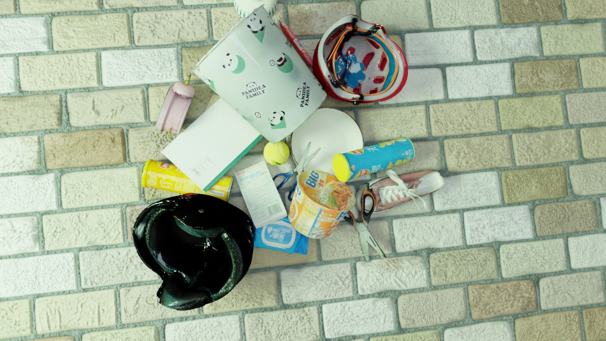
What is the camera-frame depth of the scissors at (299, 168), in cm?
109.9
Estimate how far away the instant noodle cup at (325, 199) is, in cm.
106.1
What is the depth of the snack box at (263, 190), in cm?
108.5
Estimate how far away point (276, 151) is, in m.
1.073
